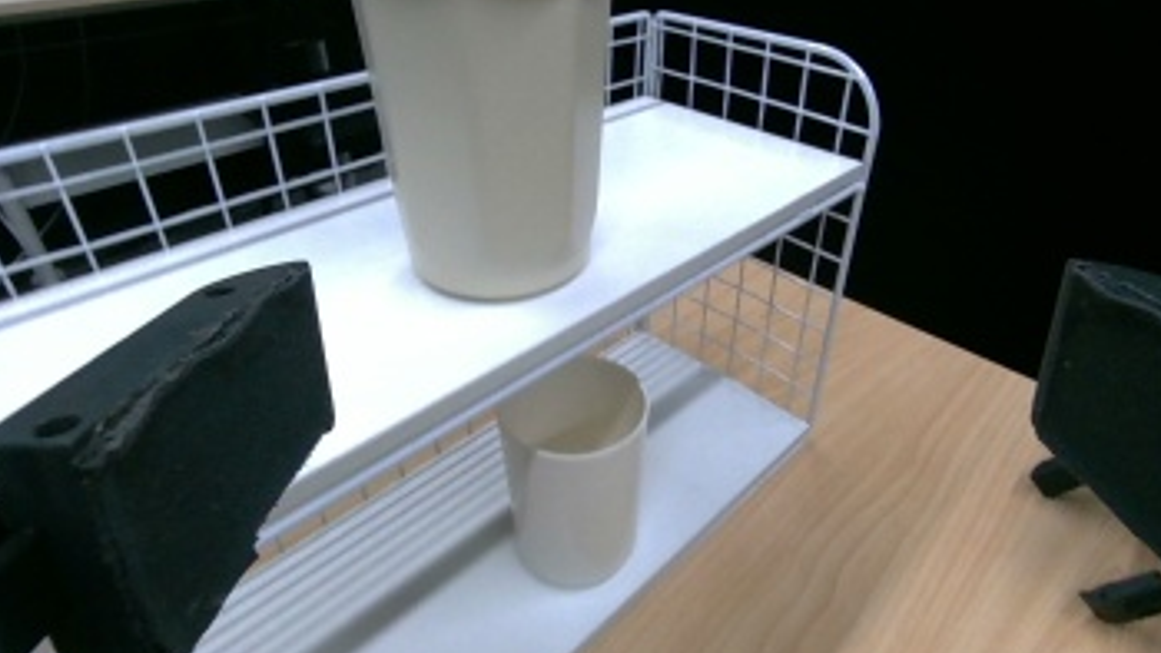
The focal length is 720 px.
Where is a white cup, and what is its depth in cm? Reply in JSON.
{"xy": [575, 419], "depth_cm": 37.4}
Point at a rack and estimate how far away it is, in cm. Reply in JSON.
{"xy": [741, 140], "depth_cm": 39.2}
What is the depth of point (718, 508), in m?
0.41
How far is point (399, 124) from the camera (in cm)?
22.5
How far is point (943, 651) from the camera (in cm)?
36.2
